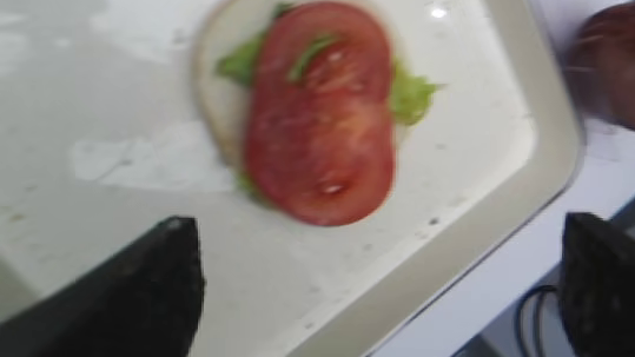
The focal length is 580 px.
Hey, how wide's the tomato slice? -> About 5.9 cm, judging by the image.
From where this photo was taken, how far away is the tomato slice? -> Somewhere near 22.5 cm.
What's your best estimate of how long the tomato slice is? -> I'd guess 8.7 cm.
